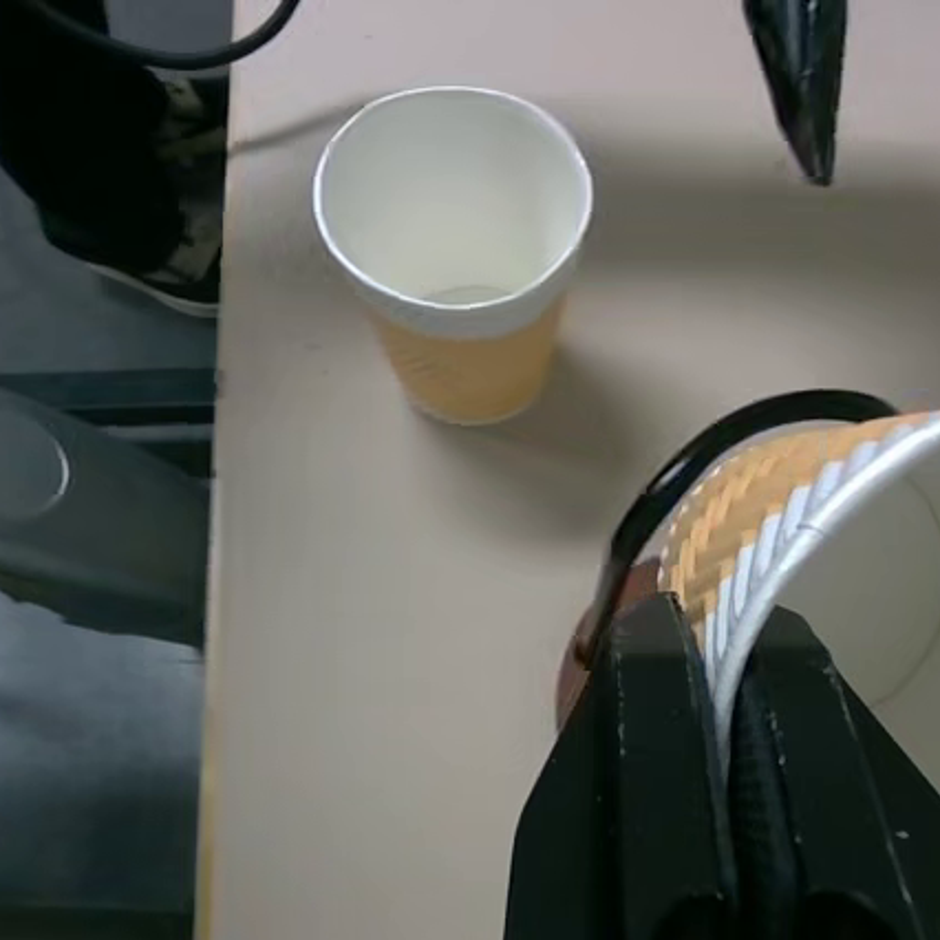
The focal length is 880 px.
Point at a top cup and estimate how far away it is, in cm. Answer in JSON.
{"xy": [451, 193], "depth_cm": 26.3}
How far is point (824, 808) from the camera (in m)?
0.06
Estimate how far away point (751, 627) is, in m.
0.07
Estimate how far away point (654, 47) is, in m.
0.36
